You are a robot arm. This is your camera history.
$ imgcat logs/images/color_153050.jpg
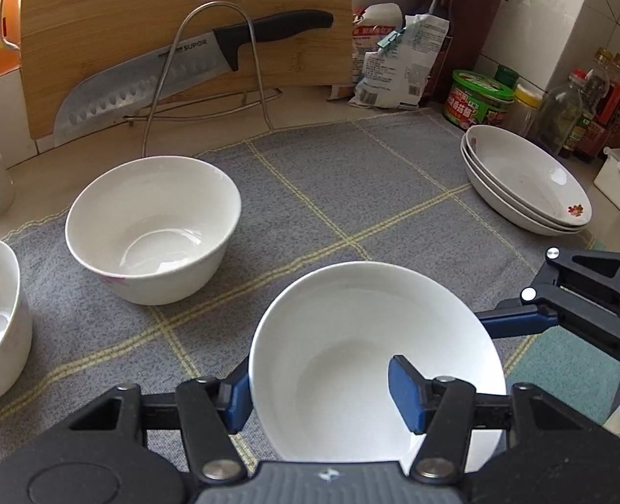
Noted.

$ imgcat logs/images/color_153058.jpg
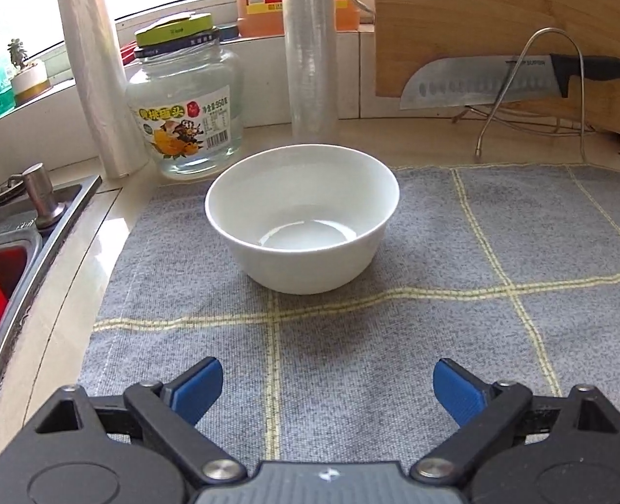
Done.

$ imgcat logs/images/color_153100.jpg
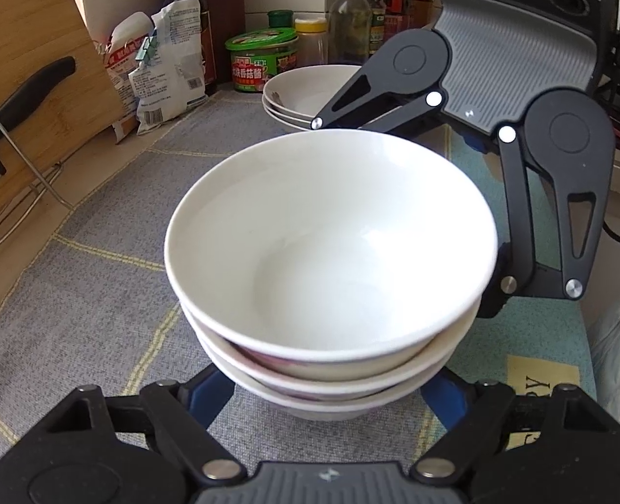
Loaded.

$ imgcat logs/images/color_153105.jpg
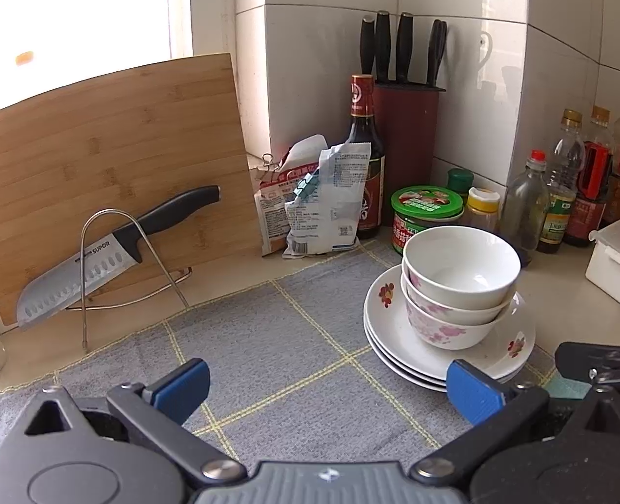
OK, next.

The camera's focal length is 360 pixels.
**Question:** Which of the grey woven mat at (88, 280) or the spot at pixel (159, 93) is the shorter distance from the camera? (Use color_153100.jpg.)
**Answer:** grey woven mat at (88, 280)

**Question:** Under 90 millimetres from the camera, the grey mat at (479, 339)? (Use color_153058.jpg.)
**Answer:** No.

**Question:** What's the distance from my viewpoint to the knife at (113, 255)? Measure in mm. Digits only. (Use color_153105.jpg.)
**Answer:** 369

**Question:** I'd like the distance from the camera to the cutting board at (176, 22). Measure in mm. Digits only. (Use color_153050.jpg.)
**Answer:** 272

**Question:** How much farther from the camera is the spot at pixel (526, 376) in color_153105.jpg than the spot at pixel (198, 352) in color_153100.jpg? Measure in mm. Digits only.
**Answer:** 124

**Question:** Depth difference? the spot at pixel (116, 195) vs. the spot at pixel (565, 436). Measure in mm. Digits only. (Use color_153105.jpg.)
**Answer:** 313

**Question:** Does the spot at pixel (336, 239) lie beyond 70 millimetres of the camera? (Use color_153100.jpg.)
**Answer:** Yes.

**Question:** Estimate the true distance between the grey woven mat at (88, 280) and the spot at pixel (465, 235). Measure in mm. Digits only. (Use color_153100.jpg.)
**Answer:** 247

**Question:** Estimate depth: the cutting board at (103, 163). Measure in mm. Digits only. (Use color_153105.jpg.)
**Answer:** 360

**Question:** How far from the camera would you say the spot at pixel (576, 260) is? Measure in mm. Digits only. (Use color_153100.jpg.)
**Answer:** 112

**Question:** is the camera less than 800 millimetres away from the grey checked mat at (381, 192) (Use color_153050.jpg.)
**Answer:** Yes.

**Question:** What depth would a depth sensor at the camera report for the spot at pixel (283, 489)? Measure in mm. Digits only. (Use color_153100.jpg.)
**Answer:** 52

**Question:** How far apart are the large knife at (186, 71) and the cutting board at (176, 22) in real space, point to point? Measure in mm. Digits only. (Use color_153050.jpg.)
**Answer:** 51

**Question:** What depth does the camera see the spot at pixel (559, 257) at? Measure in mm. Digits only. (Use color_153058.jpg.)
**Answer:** 223

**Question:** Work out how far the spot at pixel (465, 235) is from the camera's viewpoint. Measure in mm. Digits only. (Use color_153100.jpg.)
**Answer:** 118

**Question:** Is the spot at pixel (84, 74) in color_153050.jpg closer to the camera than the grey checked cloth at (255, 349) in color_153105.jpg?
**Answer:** Yes.

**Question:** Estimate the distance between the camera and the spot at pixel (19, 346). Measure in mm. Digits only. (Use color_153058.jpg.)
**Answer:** 198

